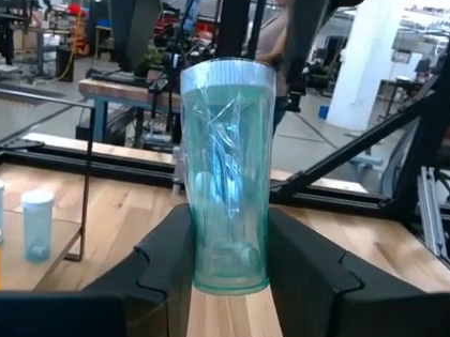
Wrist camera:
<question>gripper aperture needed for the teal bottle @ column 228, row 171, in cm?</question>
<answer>2.4cm</answer>
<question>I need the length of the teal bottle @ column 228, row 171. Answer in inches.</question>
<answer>2.5in</answer>
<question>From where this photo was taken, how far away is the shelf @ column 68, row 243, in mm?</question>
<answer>348mm</answer>
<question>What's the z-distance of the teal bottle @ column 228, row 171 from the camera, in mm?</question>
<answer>95mm</answer>
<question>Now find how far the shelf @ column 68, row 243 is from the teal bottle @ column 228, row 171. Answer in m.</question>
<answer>0.301m</answer>
